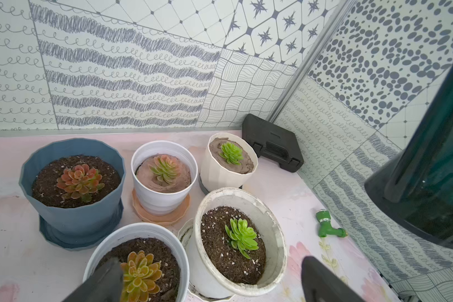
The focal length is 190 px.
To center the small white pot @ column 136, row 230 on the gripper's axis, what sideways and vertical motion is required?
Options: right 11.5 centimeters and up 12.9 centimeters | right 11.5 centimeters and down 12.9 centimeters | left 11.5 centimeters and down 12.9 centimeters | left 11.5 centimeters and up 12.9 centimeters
left 11.5 centimeters and down 12.9 centimeters
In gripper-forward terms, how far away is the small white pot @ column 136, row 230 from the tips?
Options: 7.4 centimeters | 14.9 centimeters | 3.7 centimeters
14.9 centimeters
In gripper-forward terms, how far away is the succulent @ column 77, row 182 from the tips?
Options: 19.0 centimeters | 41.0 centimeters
19.0 centimeters
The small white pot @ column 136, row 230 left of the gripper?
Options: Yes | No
Yes
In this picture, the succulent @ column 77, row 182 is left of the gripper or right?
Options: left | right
left
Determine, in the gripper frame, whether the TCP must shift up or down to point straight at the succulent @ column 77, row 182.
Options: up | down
down
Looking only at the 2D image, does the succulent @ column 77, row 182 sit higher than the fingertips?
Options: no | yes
yes
